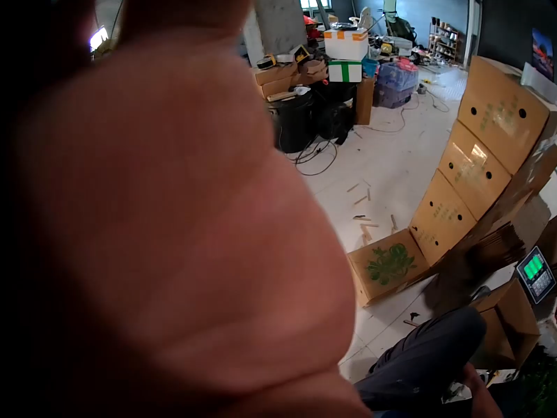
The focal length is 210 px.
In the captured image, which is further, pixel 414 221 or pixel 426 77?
pixel 426 77

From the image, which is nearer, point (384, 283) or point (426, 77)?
point (384, 283)

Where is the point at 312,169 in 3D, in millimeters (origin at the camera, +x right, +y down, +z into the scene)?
(205, -243, 1292)

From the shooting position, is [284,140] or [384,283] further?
[284,140]

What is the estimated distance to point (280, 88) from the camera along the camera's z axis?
111.6 centimetres

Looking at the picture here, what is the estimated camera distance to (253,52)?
1200 mm

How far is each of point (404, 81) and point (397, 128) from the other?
43.8 cm

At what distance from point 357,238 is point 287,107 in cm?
84.6

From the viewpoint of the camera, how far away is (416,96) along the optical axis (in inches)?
60.71

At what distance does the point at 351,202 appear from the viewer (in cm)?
111.5

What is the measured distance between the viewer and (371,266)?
722 millimetres

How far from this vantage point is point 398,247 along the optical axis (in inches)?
28.60

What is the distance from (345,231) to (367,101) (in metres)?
0.983

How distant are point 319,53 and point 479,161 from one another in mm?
1165

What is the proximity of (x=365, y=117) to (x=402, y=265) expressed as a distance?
3.878 feet

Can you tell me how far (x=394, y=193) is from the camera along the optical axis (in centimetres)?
106.4

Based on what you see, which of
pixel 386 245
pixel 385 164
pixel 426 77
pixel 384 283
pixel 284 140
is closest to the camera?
pixel 384 283

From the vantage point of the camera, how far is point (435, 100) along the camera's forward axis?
1479 millimetres

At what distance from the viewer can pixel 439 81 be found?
5.658ft

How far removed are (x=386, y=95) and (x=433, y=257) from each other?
1475 mm

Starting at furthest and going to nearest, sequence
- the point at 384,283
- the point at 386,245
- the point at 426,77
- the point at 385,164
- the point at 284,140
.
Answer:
the point at 426,77, the point at 284,140, the point at 385,164, the point at 386,245, the point at 384,283

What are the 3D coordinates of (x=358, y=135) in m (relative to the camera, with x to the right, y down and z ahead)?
(0.572, -0.539, 1.403)

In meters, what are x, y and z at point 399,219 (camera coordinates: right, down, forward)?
(0.617, 0.052, 0.968)
